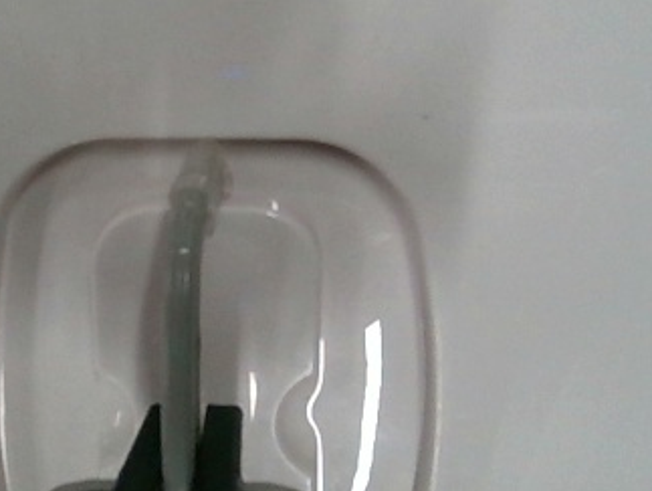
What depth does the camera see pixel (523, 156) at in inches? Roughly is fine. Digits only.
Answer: 6
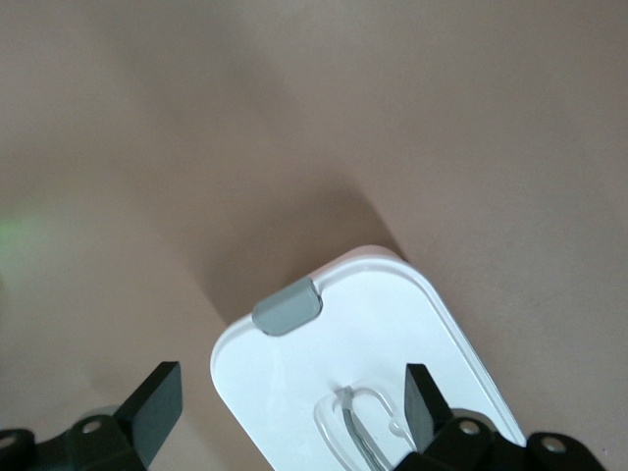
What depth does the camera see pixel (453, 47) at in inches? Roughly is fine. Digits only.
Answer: 16
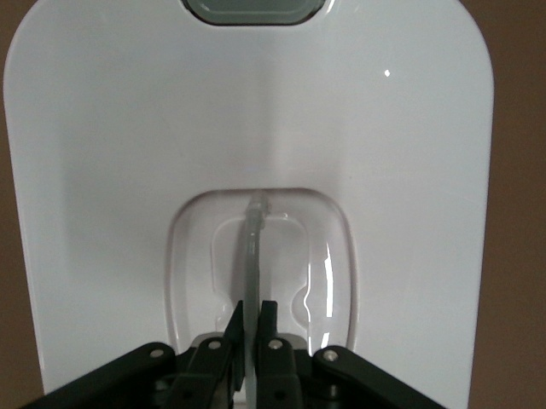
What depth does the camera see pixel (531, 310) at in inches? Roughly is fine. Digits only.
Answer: 8
